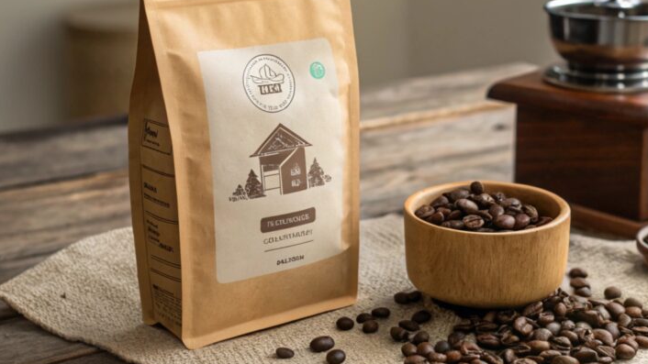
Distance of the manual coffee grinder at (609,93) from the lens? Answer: Its depth is about 1.051 meters.
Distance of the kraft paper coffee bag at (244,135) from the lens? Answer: Its depth is about 0.865 meters.
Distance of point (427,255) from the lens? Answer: Its depth is about 0.886 meters.
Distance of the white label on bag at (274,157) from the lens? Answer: Its depth is about 0.877 meters.
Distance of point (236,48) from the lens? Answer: Its depth is about 0.865 meters.
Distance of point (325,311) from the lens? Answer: Its depth is about 0.913 meters.
